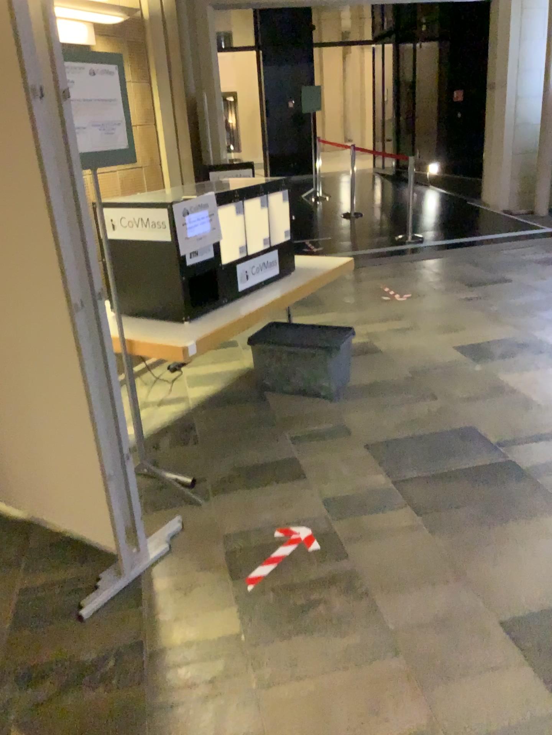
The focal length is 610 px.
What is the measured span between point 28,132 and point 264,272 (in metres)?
1.64

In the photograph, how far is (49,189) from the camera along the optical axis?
5.78 ft

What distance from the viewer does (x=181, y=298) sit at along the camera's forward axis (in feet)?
9.02

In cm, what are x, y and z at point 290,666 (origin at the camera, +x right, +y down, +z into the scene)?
(5, 92, 184)

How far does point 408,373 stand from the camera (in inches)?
151

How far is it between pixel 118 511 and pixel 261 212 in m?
1.71

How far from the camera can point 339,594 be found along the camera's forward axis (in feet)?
6.90

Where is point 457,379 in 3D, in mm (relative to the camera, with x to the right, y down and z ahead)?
(1103, 118, 3717)

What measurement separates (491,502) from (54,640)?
173cm

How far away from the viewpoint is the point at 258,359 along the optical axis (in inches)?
146

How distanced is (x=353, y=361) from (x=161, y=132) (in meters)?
2.00

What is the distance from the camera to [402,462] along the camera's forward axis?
288 centimetres

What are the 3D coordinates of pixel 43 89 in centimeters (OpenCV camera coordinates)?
(-66, -78, 176)

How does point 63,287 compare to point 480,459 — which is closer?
point 63,287

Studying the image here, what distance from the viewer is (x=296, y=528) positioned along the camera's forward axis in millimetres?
2469

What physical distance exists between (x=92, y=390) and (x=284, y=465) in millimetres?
1185

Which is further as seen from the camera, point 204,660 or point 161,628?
point 161,628

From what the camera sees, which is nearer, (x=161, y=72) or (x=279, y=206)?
(x=279, y=206)

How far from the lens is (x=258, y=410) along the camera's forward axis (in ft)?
11.5

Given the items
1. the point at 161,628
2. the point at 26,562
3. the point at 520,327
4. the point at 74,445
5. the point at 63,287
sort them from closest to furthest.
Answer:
the point at 63,287 < the point at 161,628 < the point at 74,445 < the point at 26,562 < the point at 520,327

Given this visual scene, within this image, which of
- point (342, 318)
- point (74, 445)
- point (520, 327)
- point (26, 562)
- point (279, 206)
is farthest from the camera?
point (342, 318)

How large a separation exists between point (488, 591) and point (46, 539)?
170cm

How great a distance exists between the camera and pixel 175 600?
2.12m
